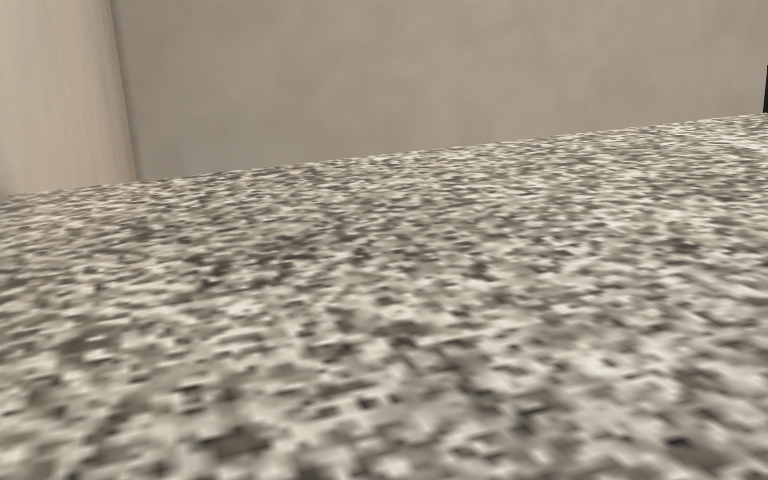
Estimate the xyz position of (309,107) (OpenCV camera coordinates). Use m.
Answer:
(-0.374, -0.666, 3.630)

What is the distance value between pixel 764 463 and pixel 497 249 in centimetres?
13.3

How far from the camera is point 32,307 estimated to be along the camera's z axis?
0.221m

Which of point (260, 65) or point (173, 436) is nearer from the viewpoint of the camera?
point (173, 436)

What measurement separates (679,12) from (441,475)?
15.053 ft

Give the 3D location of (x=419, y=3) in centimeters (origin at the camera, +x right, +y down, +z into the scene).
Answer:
(18.0, -120.2, 367.2)

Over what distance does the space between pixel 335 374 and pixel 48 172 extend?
458mm

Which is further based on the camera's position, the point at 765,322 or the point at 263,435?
the point at 765,322

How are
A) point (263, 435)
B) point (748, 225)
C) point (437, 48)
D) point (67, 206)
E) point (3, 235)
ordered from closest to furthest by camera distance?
1. point (263, 435)
2. point (748, 225)
3. point (3, 235)
4. point (67, 206)
5. point (437, 48)

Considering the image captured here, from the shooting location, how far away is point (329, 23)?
3554 millimetres

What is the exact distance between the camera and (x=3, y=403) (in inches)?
6.42

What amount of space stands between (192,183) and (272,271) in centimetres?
16.7

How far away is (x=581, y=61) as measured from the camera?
4.051 metres

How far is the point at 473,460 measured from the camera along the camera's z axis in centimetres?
13.3

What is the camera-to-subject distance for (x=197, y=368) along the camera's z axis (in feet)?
0.574

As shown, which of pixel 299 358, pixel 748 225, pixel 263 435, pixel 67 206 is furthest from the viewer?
pixel 67 206

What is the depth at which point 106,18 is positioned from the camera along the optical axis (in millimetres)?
2427

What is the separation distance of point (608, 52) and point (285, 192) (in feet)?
13.432

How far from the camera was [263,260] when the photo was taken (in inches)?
10.00

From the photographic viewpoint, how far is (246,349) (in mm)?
184

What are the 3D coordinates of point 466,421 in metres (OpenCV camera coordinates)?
(0.017, 0.037, 0.146)

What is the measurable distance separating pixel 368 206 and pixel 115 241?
0.107 meters

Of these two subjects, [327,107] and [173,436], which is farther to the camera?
[327,107]
